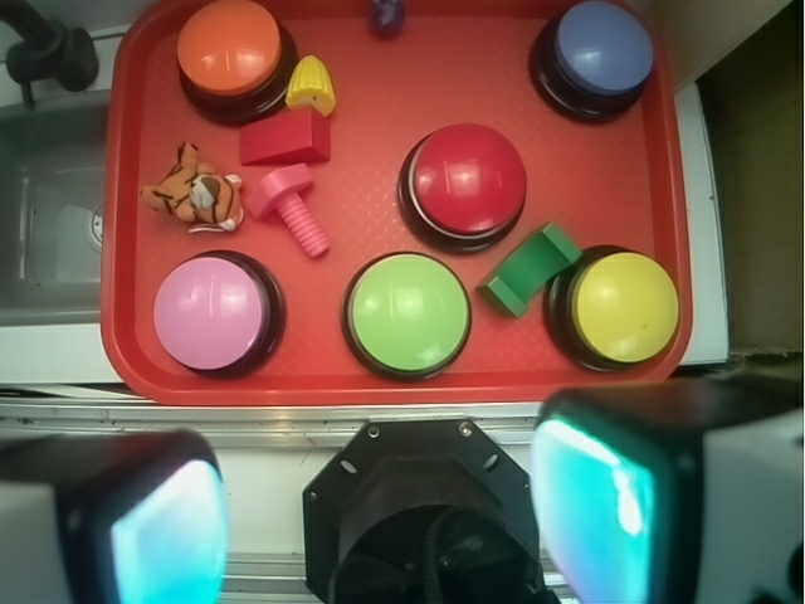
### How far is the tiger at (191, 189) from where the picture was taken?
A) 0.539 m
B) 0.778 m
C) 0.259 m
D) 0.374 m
C

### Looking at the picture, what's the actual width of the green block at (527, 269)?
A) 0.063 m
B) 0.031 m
B

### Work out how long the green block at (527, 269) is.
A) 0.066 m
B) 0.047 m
A

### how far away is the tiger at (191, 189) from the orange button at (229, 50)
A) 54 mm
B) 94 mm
B

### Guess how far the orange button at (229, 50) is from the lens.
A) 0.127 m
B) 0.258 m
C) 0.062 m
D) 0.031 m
B

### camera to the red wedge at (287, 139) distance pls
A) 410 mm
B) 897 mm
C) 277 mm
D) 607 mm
C

